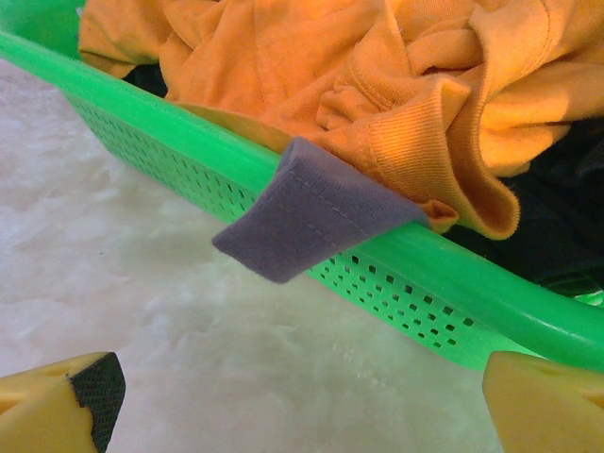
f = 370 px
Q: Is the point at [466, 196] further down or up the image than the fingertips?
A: In the image, the point at [466, 196] appears further up.
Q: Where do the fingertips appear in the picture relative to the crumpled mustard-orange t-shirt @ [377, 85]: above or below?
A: In the picture, the fingertips are below the crumpled mustard-orange t-shirt @ [377, 85].
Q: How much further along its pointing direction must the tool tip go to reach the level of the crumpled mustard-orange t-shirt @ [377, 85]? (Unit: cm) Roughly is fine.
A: Approximately 7 cm.
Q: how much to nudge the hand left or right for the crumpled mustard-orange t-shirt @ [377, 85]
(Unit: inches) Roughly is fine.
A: Best guess: 1 in to the right.
